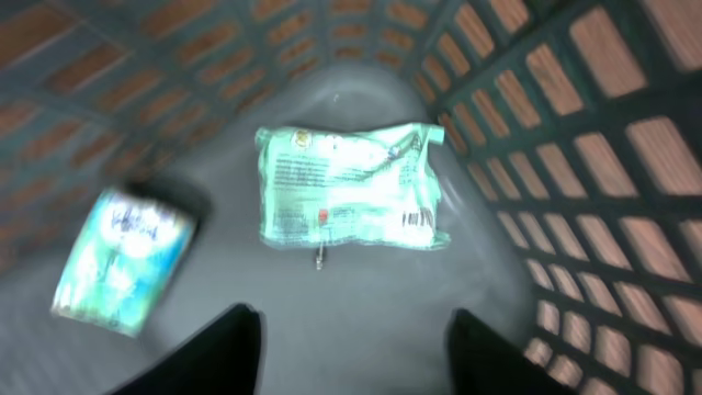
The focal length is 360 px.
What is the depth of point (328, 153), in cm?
21.4
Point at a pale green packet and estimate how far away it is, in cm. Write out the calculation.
Location: (350, 183)
Edge pixels: (260, 192), (438, 185)
Apparent size = sqrt((438 - 260)^2 + (192 - 185)^2) = 178 px
Physical size: about 11.0 cm
Depth = focal length * physical size / apparent size = 360 * 11.0 / 178 = 22.2 cm
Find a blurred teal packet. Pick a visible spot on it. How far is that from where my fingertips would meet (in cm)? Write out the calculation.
Where the fingertips would meet: pixel (348, 324), depth: about 9.5 cm
Blurred teal packet: pixel (125, 261), depth: about 20.4 cm
Forward = object depth - fingertip depth = 20.4 - 9.5 = 10.9 cm
Right of the fingertips: about -13.0 cm
Down from the fingertips: about 0.3 cm
Straight-line distance = sqrt(forward^2 + right^2 + down^2) = sqrt(10.9^2 + (-13.0)^2 + 0.3^2) = 17.0 cm
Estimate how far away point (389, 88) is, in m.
0.234
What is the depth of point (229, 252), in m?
0.237
